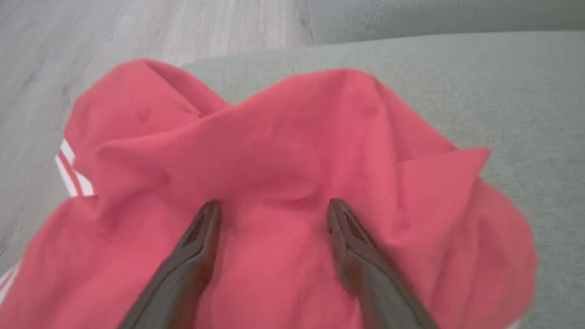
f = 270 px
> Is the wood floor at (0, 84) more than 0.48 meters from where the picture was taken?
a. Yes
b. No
a.
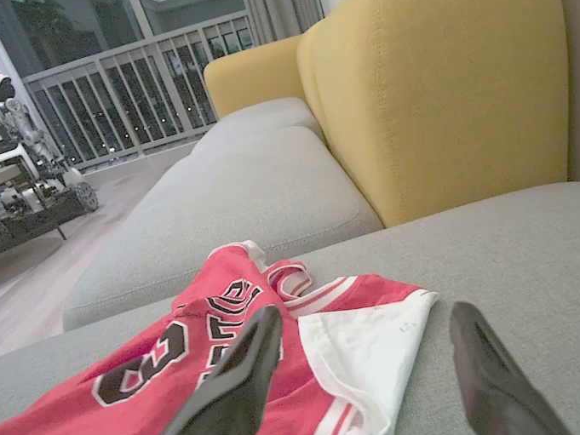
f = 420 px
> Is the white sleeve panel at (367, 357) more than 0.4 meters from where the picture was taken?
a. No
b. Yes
a.
